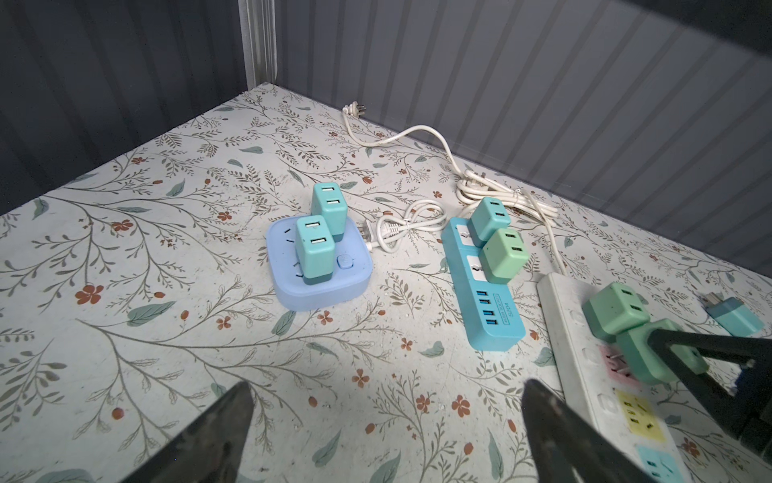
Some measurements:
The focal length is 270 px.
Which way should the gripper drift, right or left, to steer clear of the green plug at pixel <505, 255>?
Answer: Left
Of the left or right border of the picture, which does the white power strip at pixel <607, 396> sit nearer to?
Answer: Right
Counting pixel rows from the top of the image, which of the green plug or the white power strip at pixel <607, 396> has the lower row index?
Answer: The green plug
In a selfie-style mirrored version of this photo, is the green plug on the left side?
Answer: Yes
